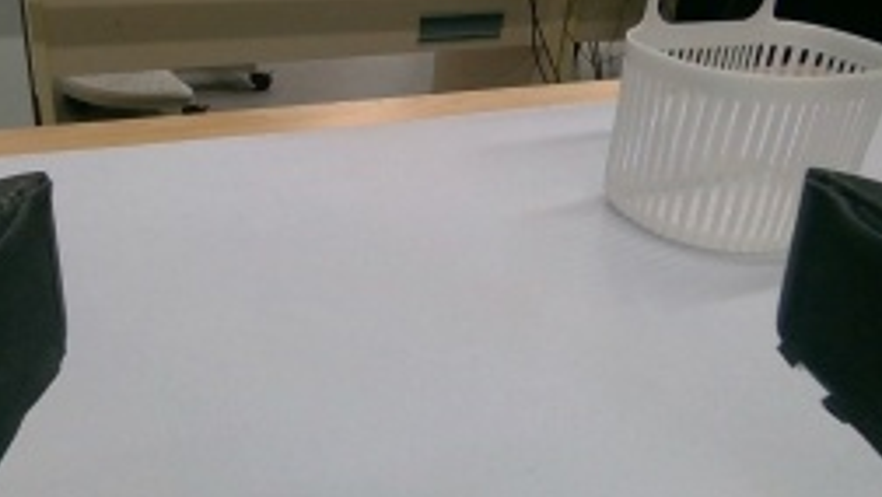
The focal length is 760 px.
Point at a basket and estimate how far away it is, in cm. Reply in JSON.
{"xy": [750, 92], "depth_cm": 33.2}
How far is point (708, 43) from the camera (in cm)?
41.9
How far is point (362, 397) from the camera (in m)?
0.272
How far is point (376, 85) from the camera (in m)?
2.372
